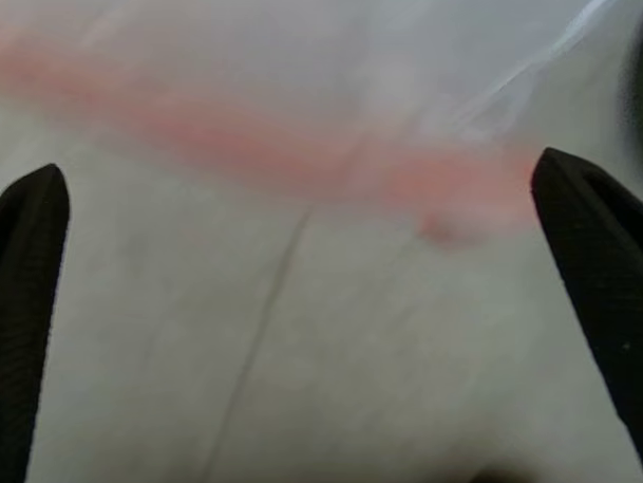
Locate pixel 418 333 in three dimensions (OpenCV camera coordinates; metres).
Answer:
(0.059, 0.058, 0.449)

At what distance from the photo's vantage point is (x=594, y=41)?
35.3 cm

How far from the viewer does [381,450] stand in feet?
1.648

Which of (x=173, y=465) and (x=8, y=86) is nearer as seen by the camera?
(x=8, y=86)

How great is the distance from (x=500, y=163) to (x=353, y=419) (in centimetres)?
20.7

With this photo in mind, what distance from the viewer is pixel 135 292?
0.430 m

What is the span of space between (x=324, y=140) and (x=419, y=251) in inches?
3.59

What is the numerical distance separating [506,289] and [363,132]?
13.6cm

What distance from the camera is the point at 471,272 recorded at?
1.391 feet

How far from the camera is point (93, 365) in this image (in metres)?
0.458

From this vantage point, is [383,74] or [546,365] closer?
[383,74]

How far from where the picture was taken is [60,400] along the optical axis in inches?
18.68

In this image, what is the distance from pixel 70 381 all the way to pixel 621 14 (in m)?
0.398

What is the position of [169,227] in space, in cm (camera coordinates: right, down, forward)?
(-9.2, -0.8, 40.6)

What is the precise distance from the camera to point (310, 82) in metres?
0.361

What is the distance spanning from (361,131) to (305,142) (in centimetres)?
3.1

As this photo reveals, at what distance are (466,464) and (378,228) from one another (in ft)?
0.675

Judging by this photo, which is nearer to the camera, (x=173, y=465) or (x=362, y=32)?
(x=362, y=32)

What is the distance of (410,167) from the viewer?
387 millimetres

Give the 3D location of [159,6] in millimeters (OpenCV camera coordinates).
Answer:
(-83, -120, 340)

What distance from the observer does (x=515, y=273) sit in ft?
1.397
